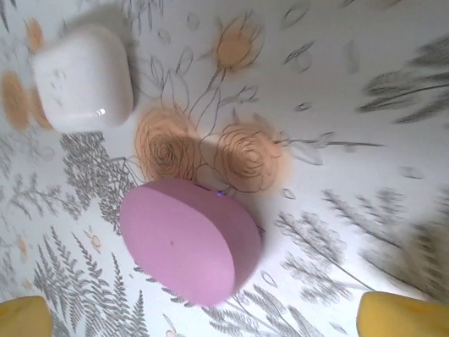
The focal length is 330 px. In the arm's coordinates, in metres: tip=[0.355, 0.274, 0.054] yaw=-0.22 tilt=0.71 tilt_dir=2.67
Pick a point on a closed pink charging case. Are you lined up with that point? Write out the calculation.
Closed pink charging case: pixel (189, 242)
Going straight down, the gripper lands at: (252, 272)
Offset right in the image ≈ -0.019 m
Offset up in the image ≈ 0.009 m
Image right, in the arm's axes = (cos(yaw), sin(yaw)) = (cos(-0.22), sin(-0.22)) = (0.976, -0.218)
Image up, in the arm's axes = (-sin(yaw), cos(yaw)) = (0.218, 0.976)
Move = offset right * image right + offset up * image up = -0.019 * (0.976, -0.218) + 0.009 * (0.218, 0.976) = (-0.017, 0.013) m
Goal = tip + move = (0.355, 0.274) + (-0.017, 0.013) = (0.338, 0.287) m
Length of the move = sqrt((-0.017)^2 + 0.013^2) = 0.021 m
Lined up (within 0.02 m)? 0.021 >= 0.02, so no
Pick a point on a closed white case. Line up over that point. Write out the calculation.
Closed white case: pixel (84, 79)
Going straight down, the gripper lands at: (252, 272)
Offset right in the image ≈ -0.078 m
Offset up in the image ≈ 0.066 m
Image right, in the arm's axes = (cos(yaw), sin(yaw)) = (cos(-0.22), sin(-0.22)) = (0.976, -0.218)
Image up, in the arm's axes = (-sin(yaw), cos(yaw)) = (0.218, 0.976)
Move = offset right * image right + offset up * image up = -0.078 * (0.976, -0.218) + 0.066 * (0.218, 0.976) = (-0.062, 0.081) m
Goal = tip + move = (0.355, 0.274) + (-0.062, 0.081) = (0.293, 0.355) m
Length of the move = sqrt((-0.062)^2 + 0.081^2) = 0.102 m
Already lined up (within 0.02 m)? 0.102 >= 0.02, so no
